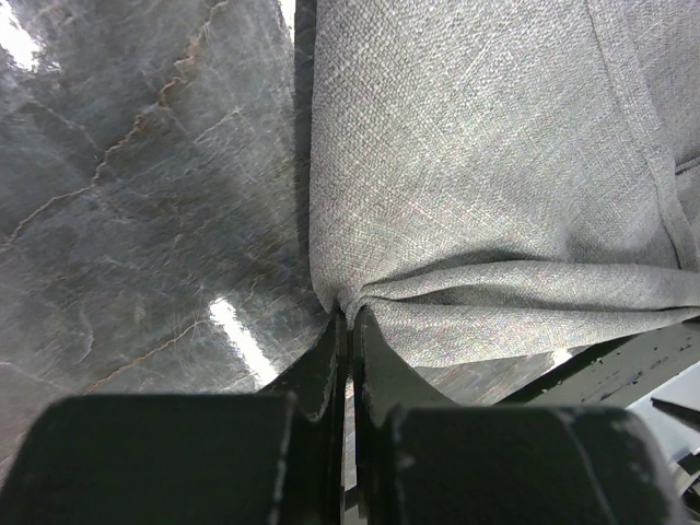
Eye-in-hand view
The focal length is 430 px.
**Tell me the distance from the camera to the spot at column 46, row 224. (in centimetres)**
9.5 cm

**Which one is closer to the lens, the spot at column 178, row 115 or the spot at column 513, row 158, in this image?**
the spot at column 178, row 115

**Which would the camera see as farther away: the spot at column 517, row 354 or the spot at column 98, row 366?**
the spot at column 517, row 354

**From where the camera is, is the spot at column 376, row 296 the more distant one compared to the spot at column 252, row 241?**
yes

